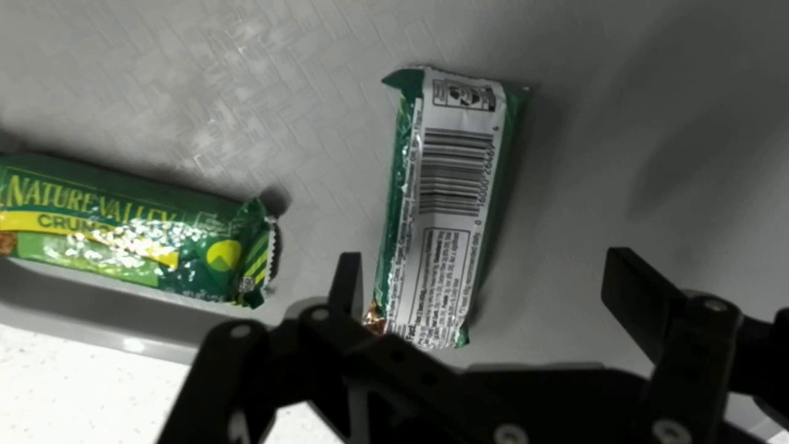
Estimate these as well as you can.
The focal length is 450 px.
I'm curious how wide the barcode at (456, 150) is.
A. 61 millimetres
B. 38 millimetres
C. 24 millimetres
C
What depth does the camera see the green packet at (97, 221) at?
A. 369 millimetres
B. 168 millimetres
B
